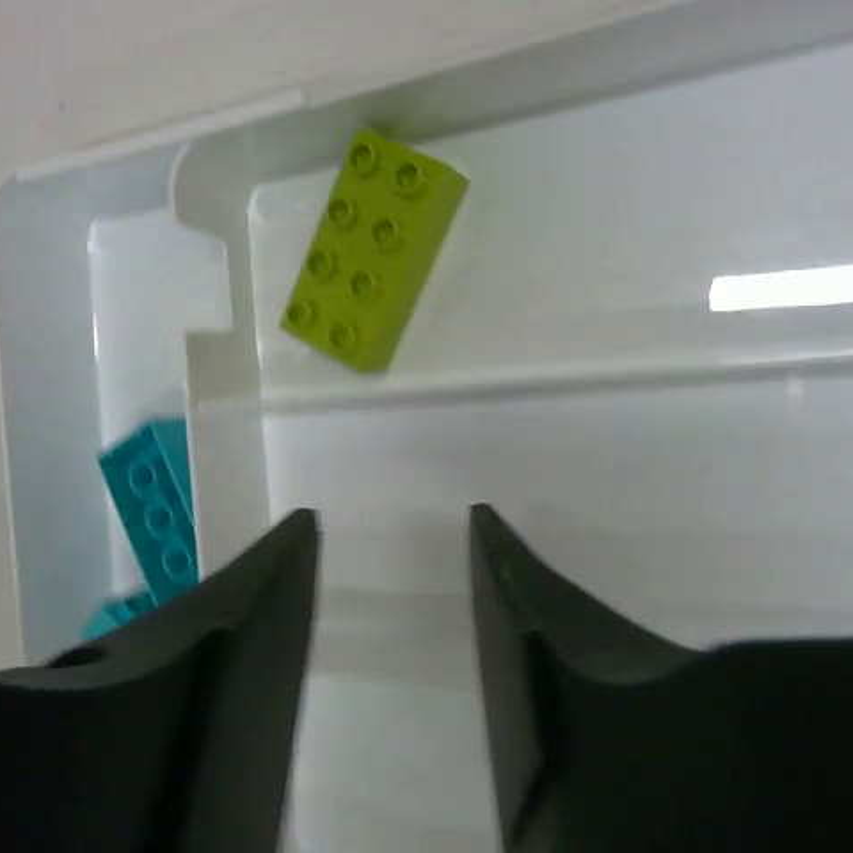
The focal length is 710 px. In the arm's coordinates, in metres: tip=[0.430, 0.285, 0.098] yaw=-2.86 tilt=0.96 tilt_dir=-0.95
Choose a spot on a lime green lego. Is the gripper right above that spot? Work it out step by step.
Lime green lego: at (397, 196)
Going straight down, the gripper lands at: (500, 495)
Error right in the picture ≈ -0.019 m
Error up in the picture ≈ 0.085 m
Picture right, in the arm's axes = (cos(yaw), sin(yaw)) = (cos(-2.86), sin(-2.86)) = (-0.961, -0.278)
Picture up, in the arm's axes = (-sin(yaw), cos(yaw)) = (0.278, -0.961)
Move = error right * picture right + error up * picture up = -0.019 * (-0.961, -0.278) + 0.085 * (0.278, -0.961) = (0.042, -0.076) m
New position = tip + move = (0.430, 0.285) + (0.042, -0.076) = (0.472, 0.209) m
Distance to move = sqrt(0.042^2 + (-0.076)^2) = 0.087 m
Lined up (within 0.02 m)? 0.087 >= 0.02, so no
